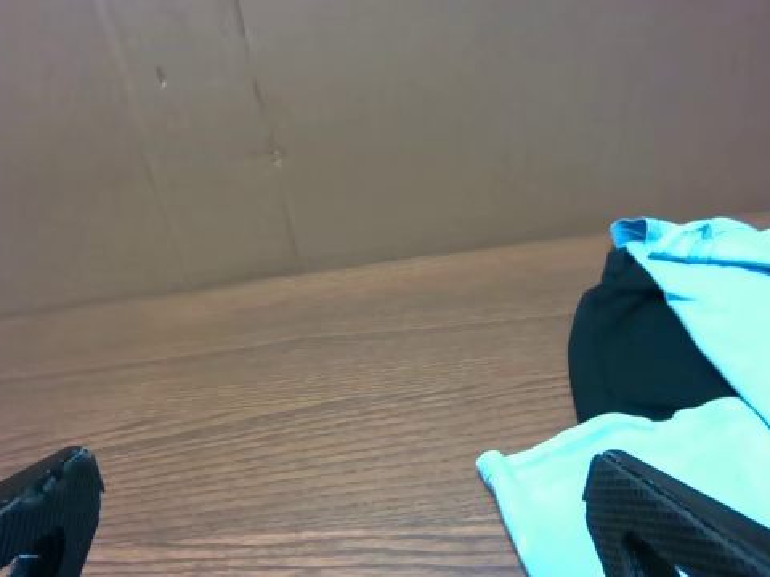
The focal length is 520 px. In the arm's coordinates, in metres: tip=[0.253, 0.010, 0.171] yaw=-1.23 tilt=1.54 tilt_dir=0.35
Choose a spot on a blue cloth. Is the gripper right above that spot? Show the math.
Blue cloth: pixel (716, 447)
Going straight down, the gripper lands: below the image
Error right in the image ≈ 0.186 m
Error up in the image ≈ 0.154 m
Image right, in the arm's axes = (cos(yaw), sin(yaw)) = (cos(-1.23), sin(-1.23)) = (0.334, -0.942)
Image up, in the arm's axes = (-sin(yaw), cos(yaw)) = (0.942, 0.334)
Move = error right * image right + error up * image up = 0.186 * (0.334, -0.942) + 0.154 * (0.942, 0.334) = (0.207, -0.124) m
Goal = tip + move = (0.253, 0.010) + (0.207, -0.124) = (0.460, -0.114) m
Distance to move = sqrt(0.207^2 + (-0.124)^2) = 0.241 m
Lined up (within 0.02 m)? 0.241 >= 0.02, so no
